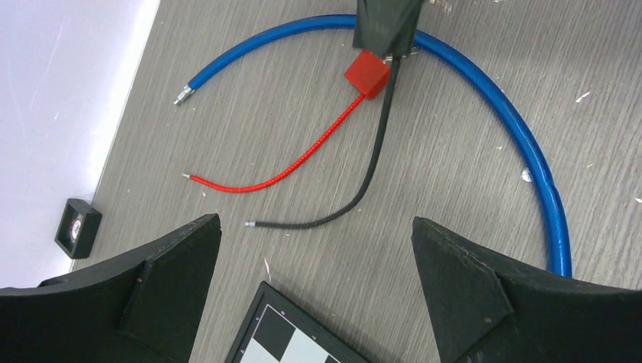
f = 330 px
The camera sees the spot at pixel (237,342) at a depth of 30.9 cm.
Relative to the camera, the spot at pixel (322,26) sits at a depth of 33.2 cm.
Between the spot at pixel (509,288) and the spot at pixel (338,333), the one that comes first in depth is the spot at pixel (509,288).
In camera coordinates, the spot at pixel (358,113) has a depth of 30.5 cm.
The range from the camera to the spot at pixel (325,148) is 31.6 cm.
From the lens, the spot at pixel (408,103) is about 28.5 cm away.
